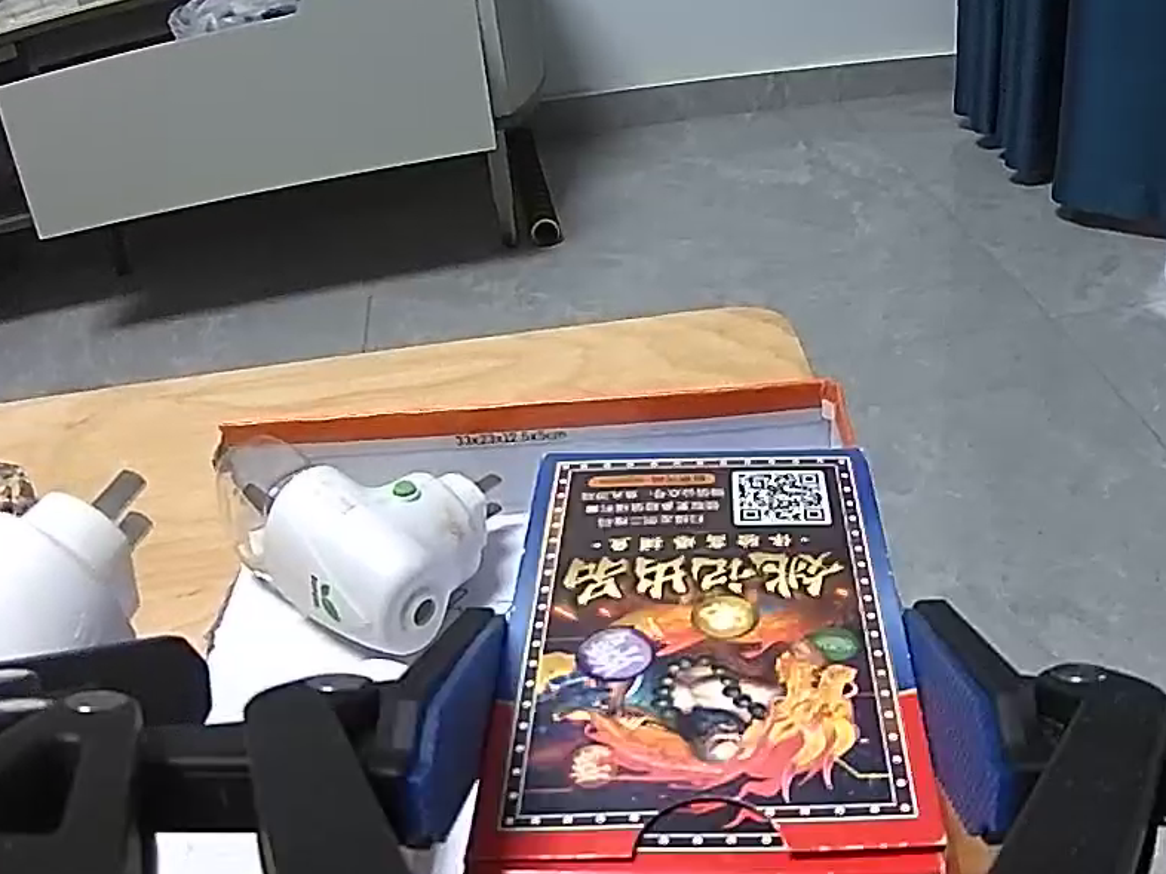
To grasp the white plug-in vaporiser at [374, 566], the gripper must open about 5 centimetres.
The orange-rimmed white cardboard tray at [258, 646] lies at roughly 35 centimetres from the camera.
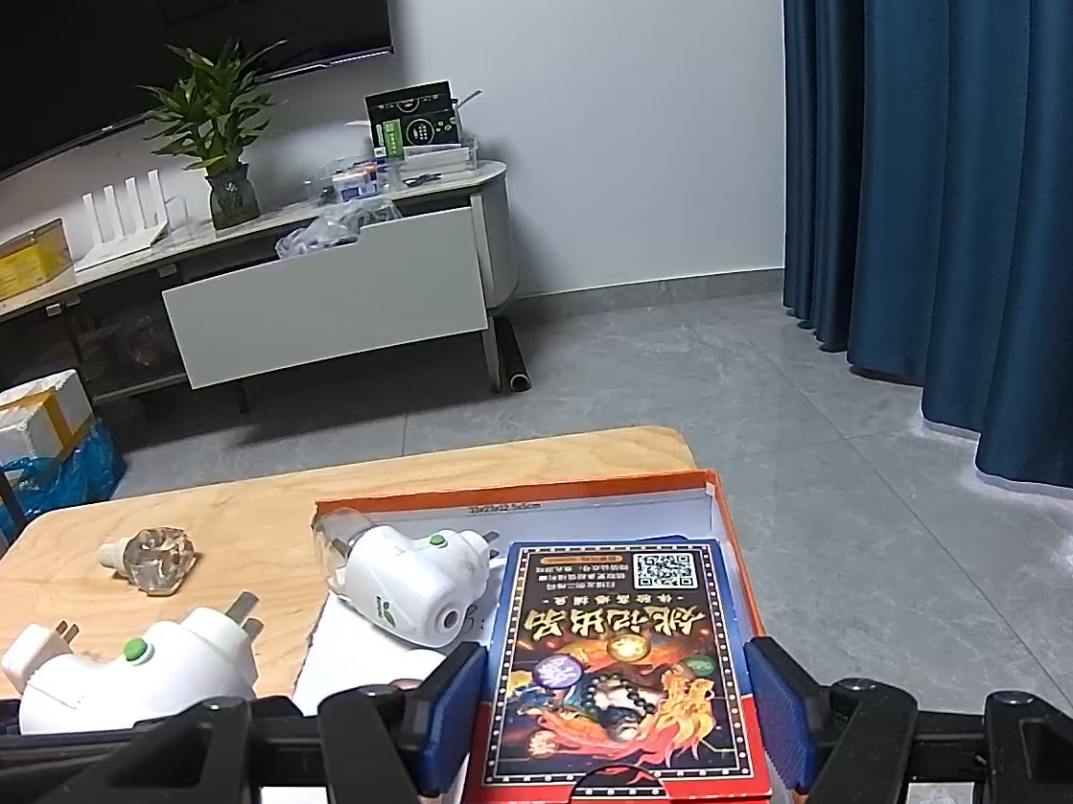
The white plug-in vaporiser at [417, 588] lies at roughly 32 centimetres from the camera.
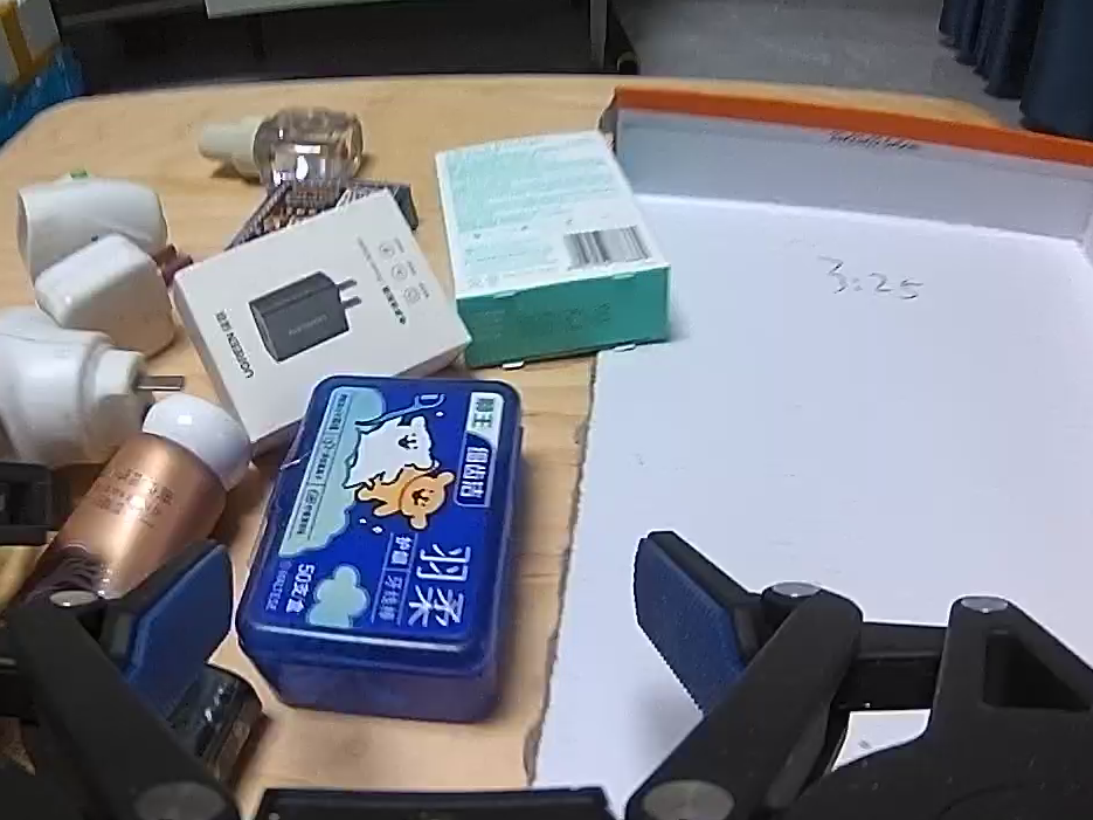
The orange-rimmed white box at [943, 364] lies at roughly 26 centimetres from the camera.
